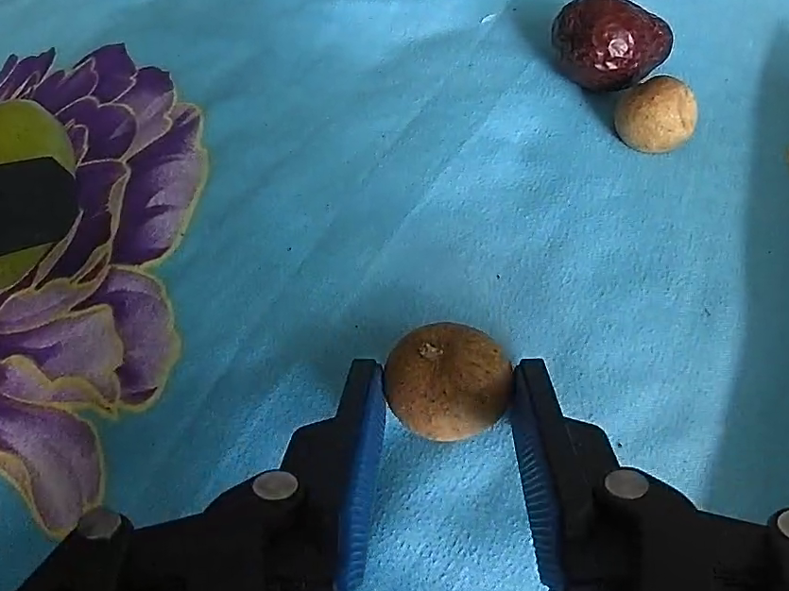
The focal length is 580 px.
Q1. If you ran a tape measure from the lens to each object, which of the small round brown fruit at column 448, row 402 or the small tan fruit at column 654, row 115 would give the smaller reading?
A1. the small round brown fruit

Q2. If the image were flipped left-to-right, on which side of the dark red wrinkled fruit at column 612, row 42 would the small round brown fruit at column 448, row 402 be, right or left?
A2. right

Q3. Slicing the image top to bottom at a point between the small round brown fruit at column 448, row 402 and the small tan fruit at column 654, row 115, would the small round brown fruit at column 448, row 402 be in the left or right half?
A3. left

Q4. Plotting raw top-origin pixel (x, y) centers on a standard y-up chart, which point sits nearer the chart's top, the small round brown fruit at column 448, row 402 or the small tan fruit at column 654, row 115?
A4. the small round brown fruit

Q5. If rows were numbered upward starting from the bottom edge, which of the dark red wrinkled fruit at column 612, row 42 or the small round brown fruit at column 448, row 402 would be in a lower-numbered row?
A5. the small round brown fruit

